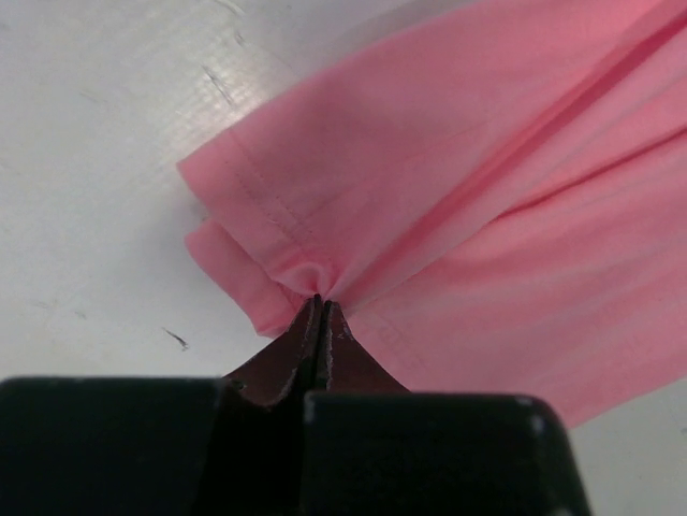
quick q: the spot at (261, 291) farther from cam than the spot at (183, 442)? yes
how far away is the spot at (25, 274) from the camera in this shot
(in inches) approximately 6.5 inches
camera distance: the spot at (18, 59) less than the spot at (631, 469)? yes
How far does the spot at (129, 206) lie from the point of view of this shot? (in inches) approximately 6.2 inches
